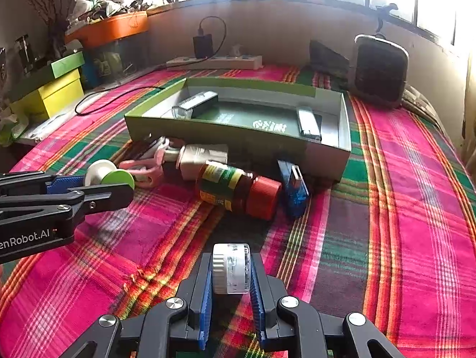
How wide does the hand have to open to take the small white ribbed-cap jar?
About 1.8 centimetres.

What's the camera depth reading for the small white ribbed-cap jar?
About 10.3 centimetres.

